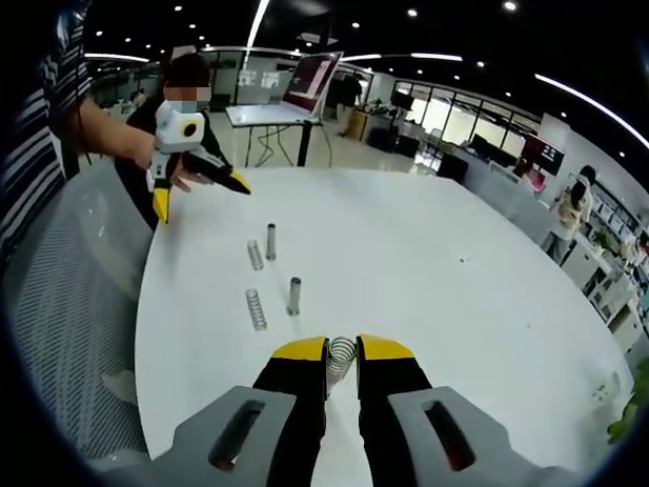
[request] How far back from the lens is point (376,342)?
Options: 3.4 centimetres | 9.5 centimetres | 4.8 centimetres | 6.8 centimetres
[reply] 9.5 centimetres
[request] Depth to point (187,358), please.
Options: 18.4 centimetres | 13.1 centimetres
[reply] 18.4 centimetres
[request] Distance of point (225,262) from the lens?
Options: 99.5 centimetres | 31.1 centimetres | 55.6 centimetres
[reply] 31.1 centimetres
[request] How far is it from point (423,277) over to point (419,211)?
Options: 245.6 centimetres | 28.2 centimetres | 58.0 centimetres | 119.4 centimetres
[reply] 28.2 centimetres
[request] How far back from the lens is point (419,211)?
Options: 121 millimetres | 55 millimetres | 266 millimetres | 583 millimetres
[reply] 583 millimetres
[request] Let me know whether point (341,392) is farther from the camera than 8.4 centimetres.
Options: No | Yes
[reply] Yes
